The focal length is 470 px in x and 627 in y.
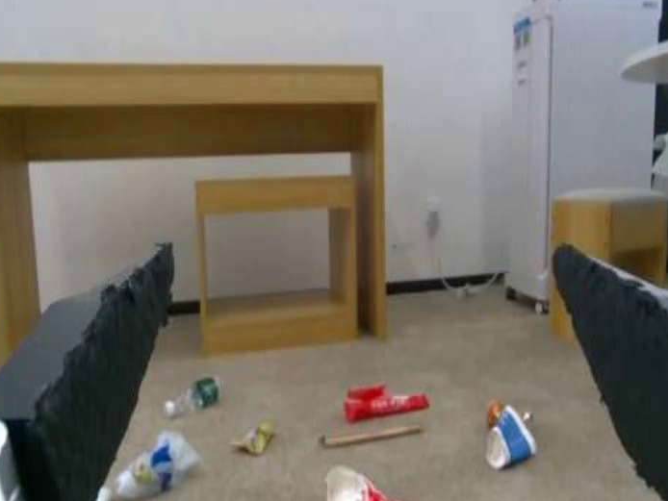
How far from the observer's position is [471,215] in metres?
2.56

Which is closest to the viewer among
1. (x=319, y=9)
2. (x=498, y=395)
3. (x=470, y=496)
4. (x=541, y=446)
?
(x=470, y=496)

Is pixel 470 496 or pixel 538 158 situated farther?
pixel 538 158

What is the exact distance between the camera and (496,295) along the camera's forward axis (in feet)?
7.78

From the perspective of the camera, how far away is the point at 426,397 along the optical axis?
1318 mm

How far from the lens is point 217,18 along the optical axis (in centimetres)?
219.5

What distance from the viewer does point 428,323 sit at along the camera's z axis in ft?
6.49

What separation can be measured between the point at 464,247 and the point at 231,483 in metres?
1.90

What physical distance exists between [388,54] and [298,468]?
1.83 m

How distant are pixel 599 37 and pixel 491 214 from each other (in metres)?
0.85

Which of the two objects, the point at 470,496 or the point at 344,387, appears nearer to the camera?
the point at 470,496

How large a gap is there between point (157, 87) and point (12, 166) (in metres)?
0.62

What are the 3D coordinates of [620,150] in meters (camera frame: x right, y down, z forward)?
(1.276, -0.334, 2.056)

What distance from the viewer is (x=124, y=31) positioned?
2102mm

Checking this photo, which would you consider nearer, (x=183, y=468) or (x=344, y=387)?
(x=183, y=468)

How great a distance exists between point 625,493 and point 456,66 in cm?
194.2

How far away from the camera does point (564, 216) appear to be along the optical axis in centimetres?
173.5

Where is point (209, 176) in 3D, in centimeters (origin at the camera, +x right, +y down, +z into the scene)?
(-60.6, -26.9, 224.0)

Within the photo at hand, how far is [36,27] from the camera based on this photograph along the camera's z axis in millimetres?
2019

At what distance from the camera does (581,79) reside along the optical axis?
198.3 centimetres

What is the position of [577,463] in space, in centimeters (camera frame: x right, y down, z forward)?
(53.5, 35.1, 100.2)

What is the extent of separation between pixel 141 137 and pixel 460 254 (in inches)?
66.16

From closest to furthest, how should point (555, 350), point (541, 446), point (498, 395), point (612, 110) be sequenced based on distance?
point (541, 446)
point (498, 395)
point (555, 350)
point (612, 110)
